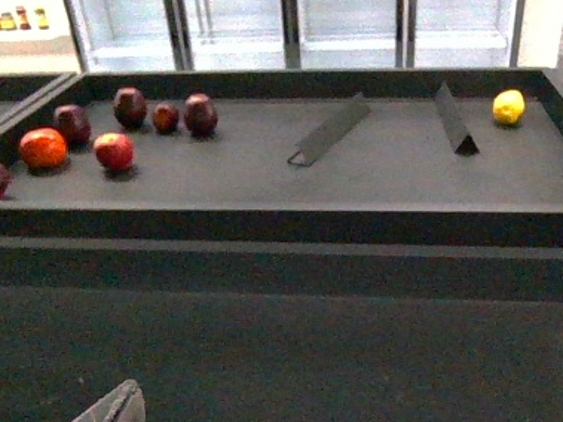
Planning a pinch grasp on the red apple @ (115, 149): how wide is it? Tell me briefly.
To grasp the red apple @ (115, 149), the gripper must open about 2.7 in.

